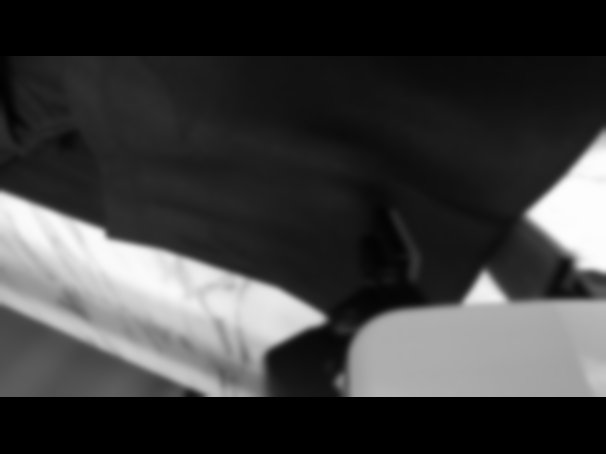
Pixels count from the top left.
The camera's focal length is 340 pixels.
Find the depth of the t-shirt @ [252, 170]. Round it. 17 centimeters
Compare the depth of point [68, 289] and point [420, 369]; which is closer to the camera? Point [420, 369]
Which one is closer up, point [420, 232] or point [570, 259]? Point [570, 259]
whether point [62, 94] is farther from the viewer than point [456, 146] Yes
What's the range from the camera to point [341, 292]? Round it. 22 centimeters
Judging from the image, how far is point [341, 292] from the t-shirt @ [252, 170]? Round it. 10 centimeters
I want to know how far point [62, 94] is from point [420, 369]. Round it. 20 centimeters
